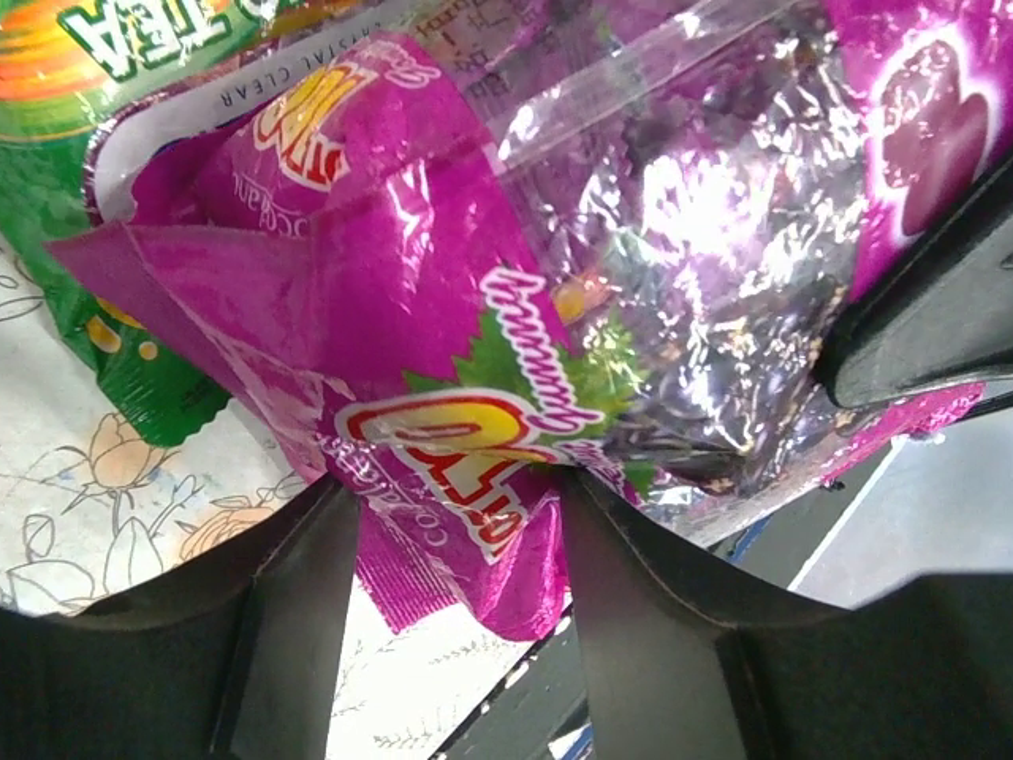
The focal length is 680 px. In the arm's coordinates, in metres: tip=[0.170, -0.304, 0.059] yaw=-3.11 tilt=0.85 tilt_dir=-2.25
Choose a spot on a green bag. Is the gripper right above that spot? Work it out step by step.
Green bag: pixel (21, 111)
Going straight down, the gripper lands at: (463, 473)
Gap right in the picture ≈ -0.071 m
Gap up in the picture ≈ 0.071 m
Picture right, in the arm's axes = (cos(yaw), sin(yaw)) = (cos(-3.11), sin(-3.11)) = (-1.000, -0.032)
Picture up, in the arm's axes = (-sin(yaw), cos(yaw)) = (0.032, -1.000)
Move = gap right × picture right + gap up × picture up = -0.071 × (-1.000, -0.032) + 0.071 × (0.032, -1.000) = (0.073, -0.069) m
Goal = tip + move = (0.170, -0.304) + (0.073, -0.069) = (0.243, -0.373) m
Distance to move = √(0.073² + (-0.069)²) = 0.100 m
Lined up (within 0.02 m)? 0.100 ≥ 0.02, so no
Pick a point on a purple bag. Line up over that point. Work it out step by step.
Purple bag: pixel (401, 269)
Going straight down, the gripper lands at: (463, 473)
Gap right in the picture ≈ -0.035 m
Gap up in the picture ≈ 0.048 m
Picture right, in the arm's axes = (cos(yaw), sin(yaw)) = (cos(-3.11), sin(-3.11)) = (-1.000, -0.032)
Picture up, in the arm's axes = (-sin(yaw), cos(yaw)) = (0.032, -1.000)
Move = gap right × picture right + gap up × picture up = -0.035 × (-1.000, -0.032) + 0.048 × (0.032, -1.000) = (0.037, -0.047) m
Goal = tip + move = (0.170, -0.304) + (0.037, -0.047) = (0.207, -0.351) m
Distance to move = √(0.037² + (-0.047)²) = 0.060 m
Already lined up (within 0.02 m)? 0.060 ≥ 0.02, so no
